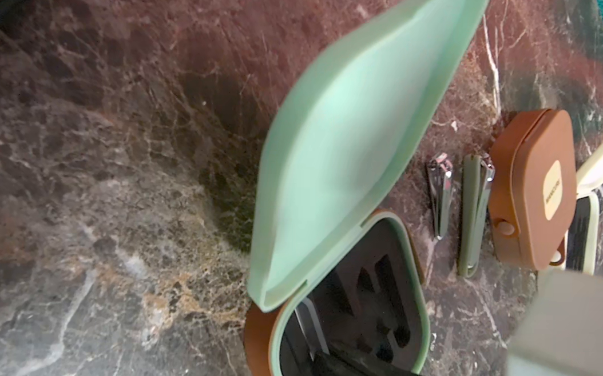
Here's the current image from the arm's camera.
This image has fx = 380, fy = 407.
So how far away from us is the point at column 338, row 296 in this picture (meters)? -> Depth: 0.191 meters.
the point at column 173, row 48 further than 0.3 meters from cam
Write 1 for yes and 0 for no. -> 0
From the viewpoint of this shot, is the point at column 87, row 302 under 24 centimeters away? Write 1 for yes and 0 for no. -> 1
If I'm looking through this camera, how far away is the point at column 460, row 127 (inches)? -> About 11.9 inches from the camera.
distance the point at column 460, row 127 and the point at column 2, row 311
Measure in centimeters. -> Just about 29.4 centimeters.
